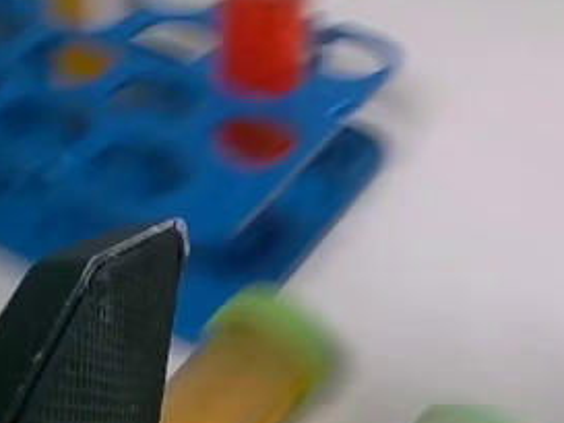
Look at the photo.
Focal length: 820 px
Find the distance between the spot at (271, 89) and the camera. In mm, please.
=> Close to 278 mm.
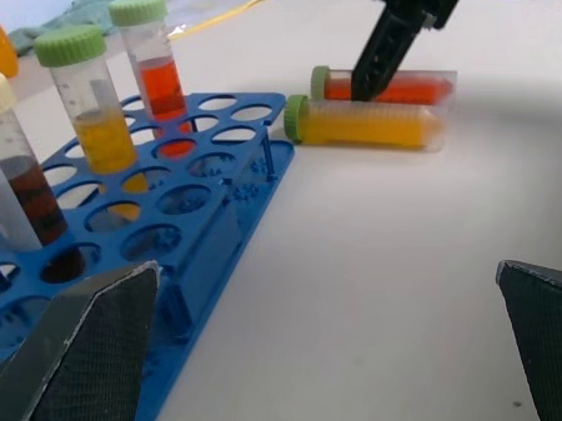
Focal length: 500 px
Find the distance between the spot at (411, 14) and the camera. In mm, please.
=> Close to 333 mm.
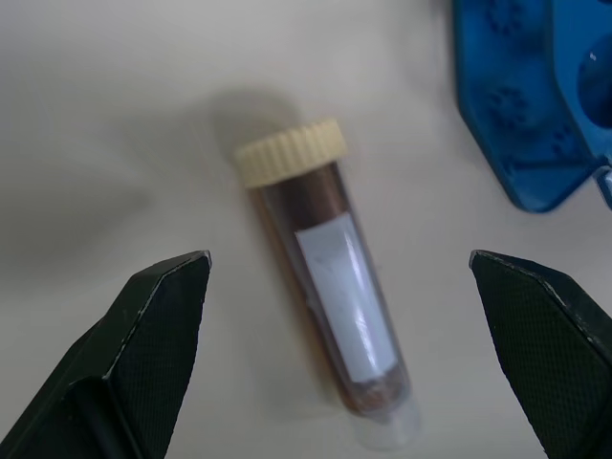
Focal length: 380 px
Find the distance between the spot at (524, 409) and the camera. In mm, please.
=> Close to 80 mm.
